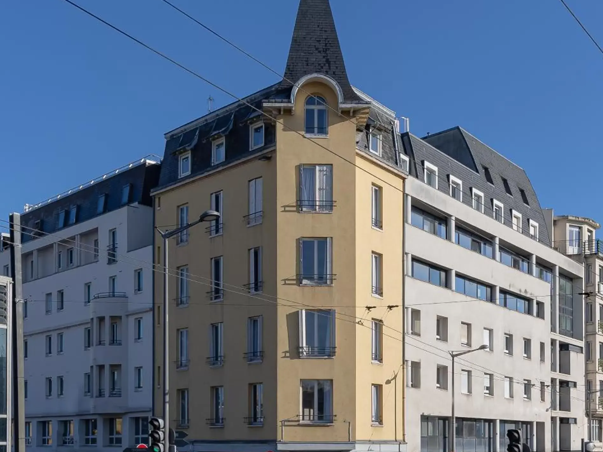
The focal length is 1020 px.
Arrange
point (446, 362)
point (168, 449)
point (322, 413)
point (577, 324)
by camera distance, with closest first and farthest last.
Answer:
point (168, 449)
point (322, 413)
point (446, 362)
point (577, 324)

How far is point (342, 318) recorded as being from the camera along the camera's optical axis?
42.8 m

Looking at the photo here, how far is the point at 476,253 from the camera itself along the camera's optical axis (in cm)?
5447

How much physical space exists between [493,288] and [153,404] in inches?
776

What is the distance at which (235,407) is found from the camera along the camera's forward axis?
145 ft

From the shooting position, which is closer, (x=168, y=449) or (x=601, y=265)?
(x=168, y=449)

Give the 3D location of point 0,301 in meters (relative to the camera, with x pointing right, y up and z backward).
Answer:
(-9.70, -2.44, -32.67)

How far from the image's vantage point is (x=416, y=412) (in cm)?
4705

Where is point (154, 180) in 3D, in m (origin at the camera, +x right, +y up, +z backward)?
(-8.03, 2.49, -55.61)

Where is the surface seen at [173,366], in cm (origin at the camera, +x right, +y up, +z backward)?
(-613, -670, -4840)

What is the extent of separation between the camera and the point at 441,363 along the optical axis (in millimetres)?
49929

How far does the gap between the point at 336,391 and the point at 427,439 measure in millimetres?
8014

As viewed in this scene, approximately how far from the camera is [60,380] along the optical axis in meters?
58.4

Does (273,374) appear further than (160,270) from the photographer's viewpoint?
No

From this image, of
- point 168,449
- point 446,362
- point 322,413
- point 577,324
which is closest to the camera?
point 168,449

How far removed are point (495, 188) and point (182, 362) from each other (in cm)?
2267

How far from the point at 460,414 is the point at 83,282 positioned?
2232 cm

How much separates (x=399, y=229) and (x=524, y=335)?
16381 mm

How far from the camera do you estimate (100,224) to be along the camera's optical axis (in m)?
56.3

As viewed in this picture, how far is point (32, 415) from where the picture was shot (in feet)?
197

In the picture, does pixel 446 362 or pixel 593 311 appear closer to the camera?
pixel 446 362

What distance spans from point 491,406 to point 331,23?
22688mm

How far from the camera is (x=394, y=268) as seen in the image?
153 ft
